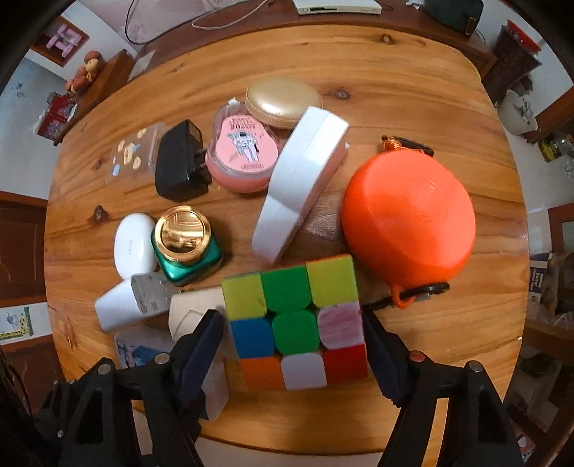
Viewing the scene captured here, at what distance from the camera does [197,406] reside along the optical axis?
10.0 centimetres

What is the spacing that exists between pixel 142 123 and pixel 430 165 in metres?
0.25

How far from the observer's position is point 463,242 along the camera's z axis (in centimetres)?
8.1

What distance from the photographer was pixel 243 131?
117 millimetres

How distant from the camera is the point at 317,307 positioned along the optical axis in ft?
0.27

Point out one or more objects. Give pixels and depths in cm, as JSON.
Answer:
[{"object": "colour cube", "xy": [294, 323], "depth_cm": 8.3}, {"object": "black adapter", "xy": [179, 165], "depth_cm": 12.5}, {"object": "white case", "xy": [301, 187], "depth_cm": 9.1}, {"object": "pink tape", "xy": [244, 154], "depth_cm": 11.4}, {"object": "green gold-capped bottle", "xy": [184, 247], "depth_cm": 10.3}, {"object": "orange round case", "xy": [409, 219], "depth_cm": 8.5}]

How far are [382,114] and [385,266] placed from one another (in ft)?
0.39

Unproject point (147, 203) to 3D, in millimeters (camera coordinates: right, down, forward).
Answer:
(-120, -42, 155)

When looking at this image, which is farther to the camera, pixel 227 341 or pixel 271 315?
pixel 227 341

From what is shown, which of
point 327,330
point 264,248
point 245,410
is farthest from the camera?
point 245,410

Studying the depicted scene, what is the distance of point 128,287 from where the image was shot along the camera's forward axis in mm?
105

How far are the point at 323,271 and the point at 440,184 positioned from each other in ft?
0.24

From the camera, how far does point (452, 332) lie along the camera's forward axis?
0.12 meters

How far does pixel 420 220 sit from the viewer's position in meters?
0.08

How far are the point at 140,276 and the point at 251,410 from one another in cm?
12.7

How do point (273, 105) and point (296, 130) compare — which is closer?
point (296, 130)

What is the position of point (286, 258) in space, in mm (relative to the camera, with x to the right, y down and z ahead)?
(-3, 3, 137)

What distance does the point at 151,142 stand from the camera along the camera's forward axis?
0.421 feet
